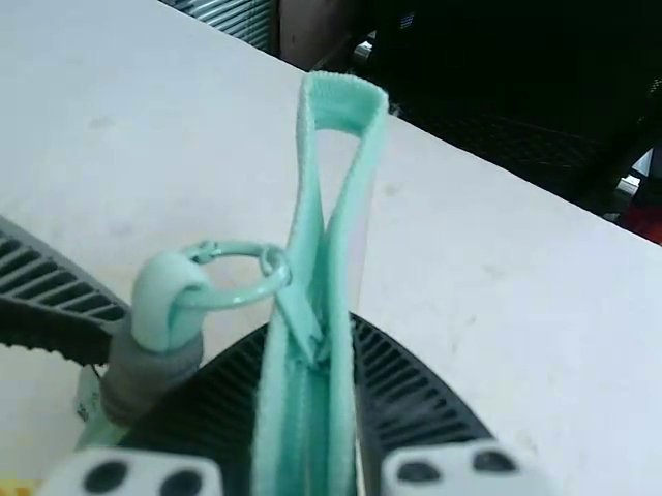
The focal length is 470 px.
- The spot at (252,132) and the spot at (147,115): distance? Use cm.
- 9.7 centimetres
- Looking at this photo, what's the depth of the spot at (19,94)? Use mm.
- 416 millimetres
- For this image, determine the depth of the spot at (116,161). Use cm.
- 38.8 centimetres
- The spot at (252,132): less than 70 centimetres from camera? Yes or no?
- Yes
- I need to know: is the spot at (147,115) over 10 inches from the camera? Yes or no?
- Yes
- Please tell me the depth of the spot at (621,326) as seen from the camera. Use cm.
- 37.9 centimetres
